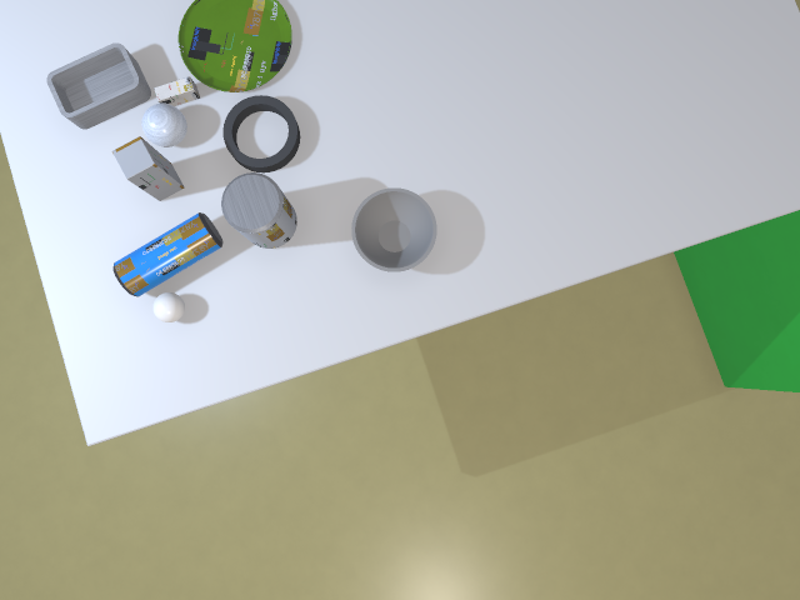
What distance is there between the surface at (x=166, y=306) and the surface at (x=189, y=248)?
roughly 81 mm
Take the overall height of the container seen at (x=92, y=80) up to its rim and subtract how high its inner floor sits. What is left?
roughly 35 mm
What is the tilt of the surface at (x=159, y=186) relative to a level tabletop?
roughly 90°
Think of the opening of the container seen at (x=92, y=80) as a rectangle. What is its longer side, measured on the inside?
roughly 100 mm
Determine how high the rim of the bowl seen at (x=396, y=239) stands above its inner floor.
roughly 44 mm
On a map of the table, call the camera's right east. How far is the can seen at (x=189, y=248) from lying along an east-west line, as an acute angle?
roughly 32°
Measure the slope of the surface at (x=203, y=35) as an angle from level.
roughly 0°
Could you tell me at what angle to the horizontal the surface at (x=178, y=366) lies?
roughly 0°
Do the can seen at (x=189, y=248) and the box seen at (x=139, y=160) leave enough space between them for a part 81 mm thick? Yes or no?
no
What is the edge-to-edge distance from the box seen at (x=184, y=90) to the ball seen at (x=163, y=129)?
roughly 7 mm
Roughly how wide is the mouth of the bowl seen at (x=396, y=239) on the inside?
roughly 100 mm
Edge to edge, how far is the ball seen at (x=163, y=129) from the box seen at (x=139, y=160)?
roughly 15 mm
